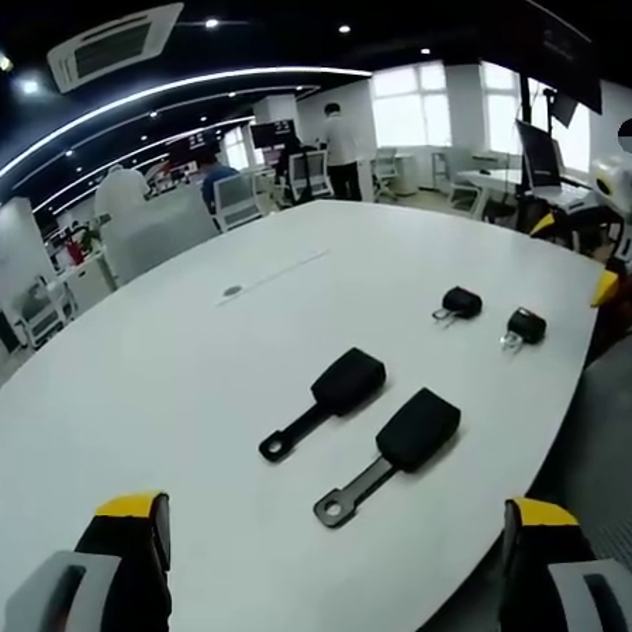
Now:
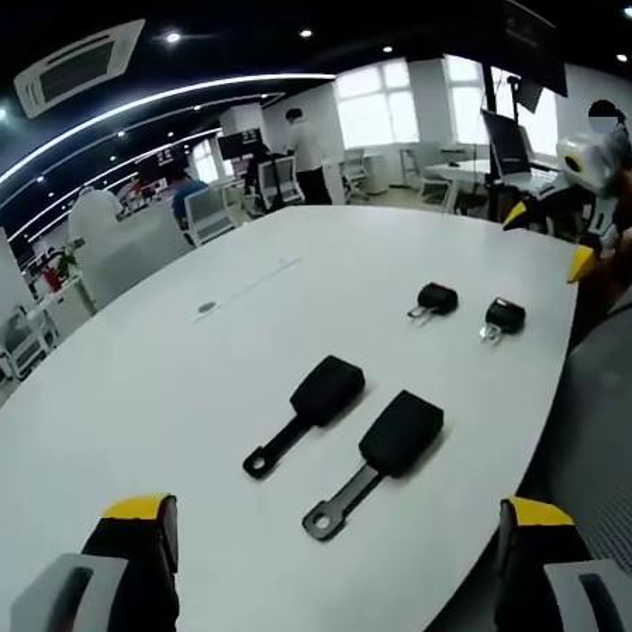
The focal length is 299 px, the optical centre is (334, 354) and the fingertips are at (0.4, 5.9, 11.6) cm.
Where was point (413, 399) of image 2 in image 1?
[432, 397]
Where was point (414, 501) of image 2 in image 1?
[425, 497]
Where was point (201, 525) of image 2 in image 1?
[210, 505]
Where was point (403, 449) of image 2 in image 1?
[418, 445]
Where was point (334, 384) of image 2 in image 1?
[355, 376]
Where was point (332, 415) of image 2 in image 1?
[352, 406]
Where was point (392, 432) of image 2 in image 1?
[408, 428]
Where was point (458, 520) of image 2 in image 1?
[466, 519]
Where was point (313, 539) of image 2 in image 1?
[322, 526]
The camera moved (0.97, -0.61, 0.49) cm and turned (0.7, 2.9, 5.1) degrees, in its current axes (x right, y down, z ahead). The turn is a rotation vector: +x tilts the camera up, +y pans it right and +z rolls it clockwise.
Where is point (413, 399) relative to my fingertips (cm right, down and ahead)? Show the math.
Same point in image 1: (432, 397)
Lens distortion: small
Corrected for the turn = (432, 397) rotated by (-0.7, -2.9, -5.1) degrees = (419, 392)
Disparity in y = 392 - 399 = -7 px, too small to triangulate
Estimated depth ~ 27.1 cm
Right of the camera ~ 7.4 cm
Down from the camera ~ 4.2 cm
Offset = (right, down, depth) - fingertips = (7.4, 4.2, 27.1) - (0.4, 5.9, 11.6) = (7.0, -1.7, 15.5) cm
Between the fingers? no
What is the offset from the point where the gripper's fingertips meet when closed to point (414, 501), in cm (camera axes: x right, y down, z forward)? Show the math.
Same point in image 1: (425, 497)
Lens distortion: too large to triangulate
Estimated depth ~ 22.7 cm
Right of the camera ~ 6.9 cm
Down from the camera ~ 12.6 cm
Offset = (right, down, depth) - fingertips = (6.9, 12.6, 22.7) - (0.4, 5.9, 11.6) = (6.5, 6.7, 11.1) cm
Between the fingers? no
